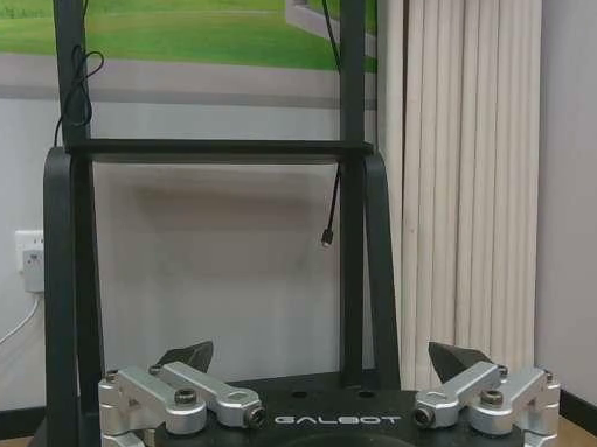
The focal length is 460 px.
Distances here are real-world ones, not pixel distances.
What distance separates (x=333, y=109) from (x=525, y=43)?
44.0 centimetres

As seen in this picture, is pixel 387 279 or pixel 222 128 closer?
pixel 387 279

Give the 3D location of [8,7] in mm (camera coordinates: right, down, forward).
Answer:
(-547, -408, 876)

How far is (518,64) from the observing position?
101.2cm

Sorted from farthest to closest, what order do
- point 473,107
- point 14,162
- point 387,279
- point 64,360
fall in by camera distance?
point 473,107 > point 14,162 > point 387,279 > point 64,360

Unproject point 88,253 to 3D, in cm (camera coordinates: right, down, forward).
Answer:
(-38.8, 5.6, 83.9)

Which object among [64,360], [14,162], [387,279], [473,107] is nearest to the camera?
[64,360]

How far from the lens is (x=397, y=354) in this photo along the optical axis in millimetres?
772

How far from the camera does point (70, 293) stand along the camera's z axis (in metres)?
0.69

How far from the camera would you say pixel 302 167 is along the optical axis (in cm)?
103.9

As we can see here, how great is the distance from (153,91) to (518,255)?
34.72 inches

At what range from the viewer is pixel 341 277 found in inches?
38.23

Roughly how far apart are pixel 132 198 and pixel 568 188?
36.41 inches

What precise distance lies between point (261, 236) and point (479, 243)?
49.0 cm

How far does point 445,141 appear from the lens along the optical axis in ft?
3.23

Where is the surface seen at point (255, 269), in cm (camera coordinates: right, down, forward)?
(-9.8, 10.4, 103.6)

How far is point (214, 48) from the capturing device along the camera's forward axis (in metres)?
0.98

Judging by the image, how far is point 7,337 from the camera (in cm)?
91.1

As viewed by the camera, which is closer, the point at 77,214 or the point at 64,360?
the point at 64,360

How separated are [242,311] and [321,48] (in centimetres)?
61.9

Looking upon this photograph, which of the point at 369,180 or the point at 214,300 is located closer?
the point at 369,180

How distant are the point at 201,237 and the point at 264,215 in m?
0.15

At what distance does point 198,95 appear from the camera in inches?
38.55
